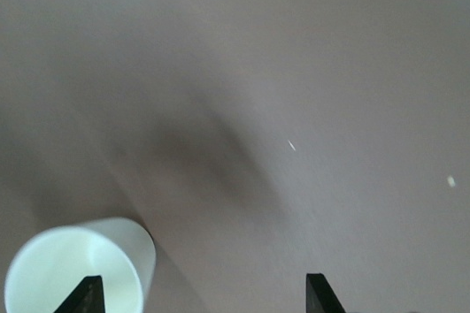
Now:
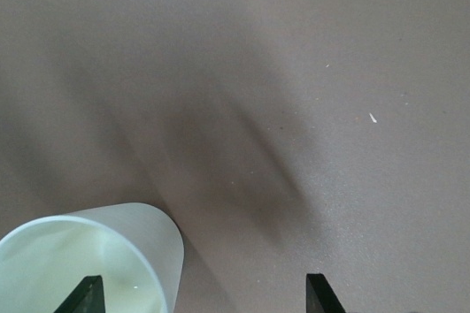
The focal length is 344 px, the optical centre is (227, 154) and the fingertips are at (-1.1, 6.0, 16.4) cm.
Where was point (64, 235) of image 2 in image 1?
[62, 244]
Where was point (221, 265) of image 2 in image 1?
[189, 264]
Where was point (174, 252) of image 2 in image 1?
[149, 256]
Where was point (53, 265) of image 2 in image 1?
[53, 270]
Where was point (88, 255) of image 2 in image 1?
[80, 259]
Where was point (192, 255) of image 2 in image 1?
[163, 257]
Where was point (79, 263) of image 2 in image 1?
[72, 267]
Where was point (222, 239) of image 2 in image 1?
[190, 241]
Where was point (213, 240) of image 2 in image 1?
[182, 242]
